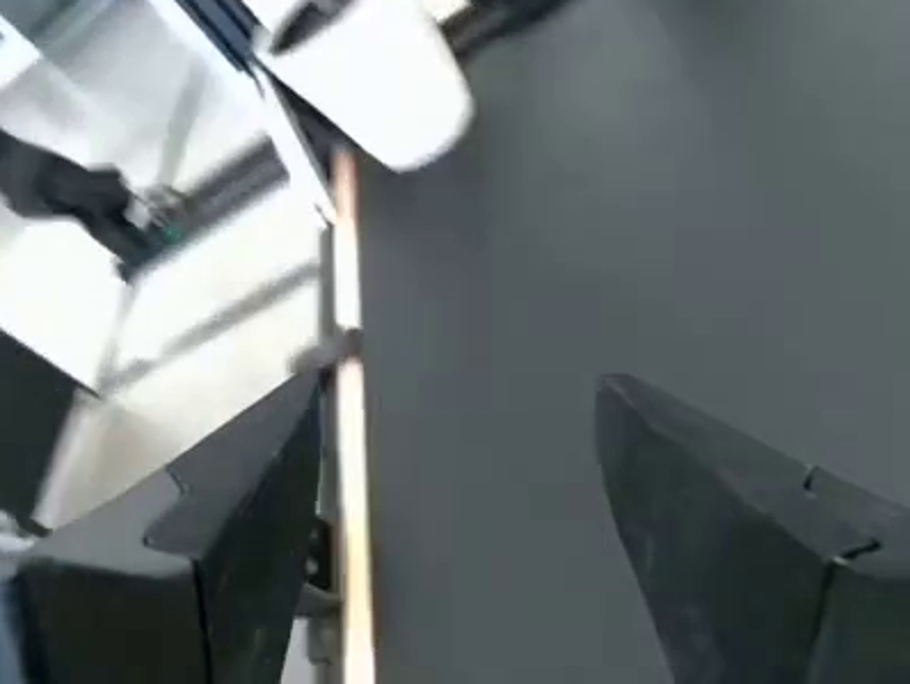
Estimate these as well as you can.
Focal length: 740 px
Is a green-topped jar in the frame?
no
